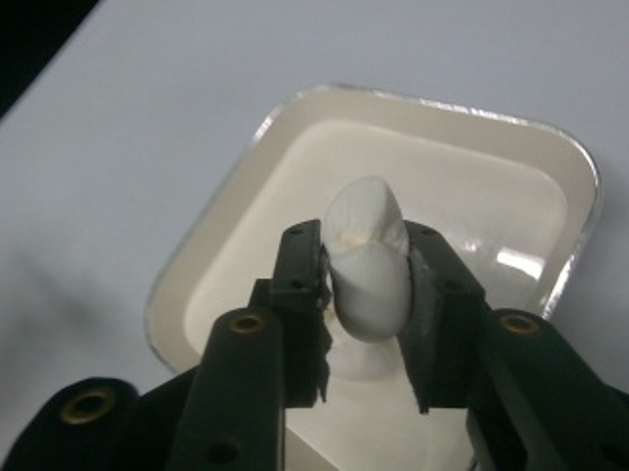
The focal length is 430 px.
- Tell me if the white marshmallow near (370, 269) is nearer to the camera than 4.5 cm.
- No
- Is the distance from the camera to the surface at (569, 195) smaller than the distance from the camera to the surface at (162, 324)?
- Yes
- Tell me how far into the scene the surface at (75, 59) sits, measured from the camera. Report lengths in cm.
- 40.1 cm
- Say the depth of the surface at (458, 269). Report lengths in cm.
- 8.1 cm
